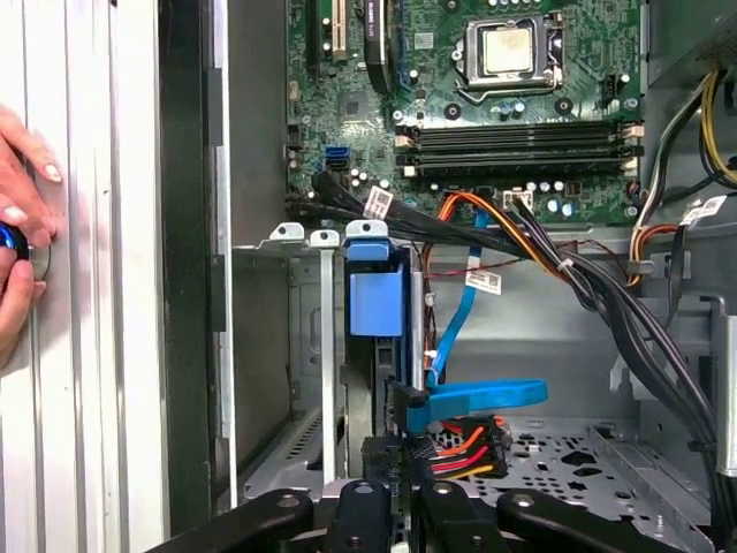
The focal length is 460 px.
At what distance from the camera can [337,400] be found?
20.3cm

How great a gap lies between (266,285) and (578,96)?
24.8 centimetres

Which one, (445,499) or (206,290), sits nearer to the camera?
(445,499)

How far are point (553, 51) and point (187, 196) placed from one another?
0.269m

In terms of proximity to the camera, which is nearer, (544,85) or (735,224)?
(735,224)

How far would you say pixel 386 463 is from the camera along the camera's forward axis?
6.12 inches

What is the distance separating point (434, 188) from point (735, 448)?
0.214 meters

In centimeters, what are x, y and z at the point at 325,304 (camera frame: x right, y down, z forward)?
(-1.8, 0.9, 19.7)

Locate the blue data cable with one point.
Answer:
(478, 396)

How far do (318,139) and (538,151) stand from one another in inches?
6.12

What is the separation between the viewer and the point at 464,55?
0.317 metres

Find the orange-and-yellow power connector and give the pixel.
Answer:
[462,444]

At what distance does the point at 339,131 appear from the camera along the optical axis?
1.092 ft

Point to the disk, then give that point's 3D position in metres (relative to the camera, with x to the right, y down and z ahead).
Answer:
(375, 294), at (0.004, 0.005, 0.191)

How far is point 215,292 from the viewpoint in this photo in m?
0.188

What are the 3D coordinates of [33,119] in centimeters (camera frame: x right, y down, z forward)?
(-28.6, -14.1, 38.7)

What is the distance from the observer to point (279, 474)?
228 millimetres

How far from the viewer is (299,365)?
1.162 feet

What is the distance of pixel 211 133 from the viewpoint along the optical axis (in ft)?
0.612

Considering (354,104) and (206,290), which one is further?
(354,104)
